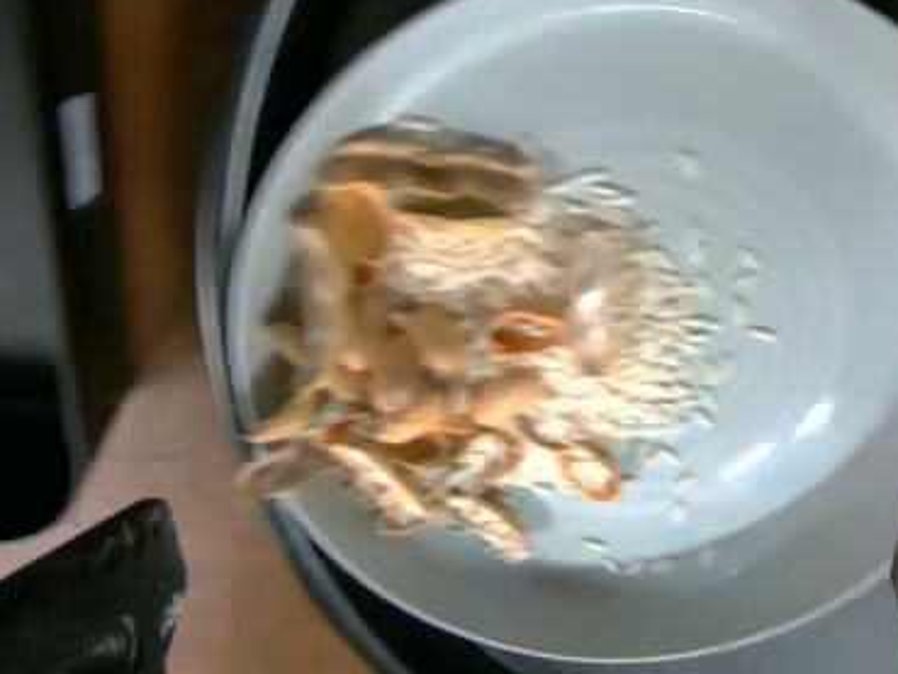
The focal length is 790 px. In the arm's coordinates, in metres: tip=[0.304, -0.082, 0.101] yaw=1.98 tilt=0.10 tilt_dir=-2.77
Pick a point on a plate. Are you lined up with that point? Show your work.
Plate: at (648, 62)
Going straight down, the gripper lands at: (541, 265)
Gap right in the image ≈ 0.024 m
Gap up in the image ≈ 0.045 m
Image right, in the arm's axes = (cos(yaw), sin(yaw)) = (cos(1.98), sin(1.98)) = (-0.398, 0.917)
Image up, in the arm's axes = (-sin(yaw), cos(yaw)) = (-0.917, -0.398)
Move = gap right × image right + gap up × image up = 0.024 × (-0.398, 0.917) + 0.045 × (-0.917, -0.398) = (-0.051, 0.004) m
Target = tip + move = (0.304, -0.082) + (-0.051, 0.004) = (0.253, -0.078) m
Length of the move = √((-0.051)² + 0.004²) = 0.051 m
Lined up (within 0.02 m)? 0.051 ≥ 0.02, so no
